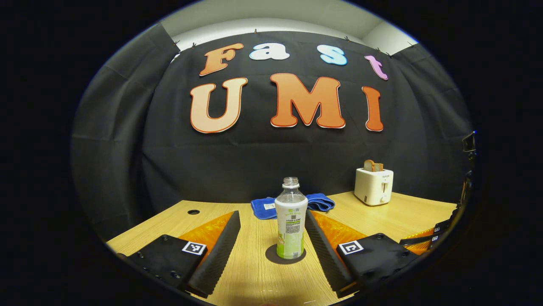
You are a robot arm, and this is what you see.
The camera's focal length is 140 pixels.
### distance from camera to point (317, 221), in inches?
4.5 in.

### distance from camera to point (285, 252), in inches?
7.9 in.

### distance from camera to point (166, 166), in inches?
20.5 in.

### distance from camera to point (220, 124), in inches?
20.7 in.

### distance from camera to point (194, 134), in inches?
20.7 in.

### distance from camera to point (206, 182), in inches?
21.5 in.

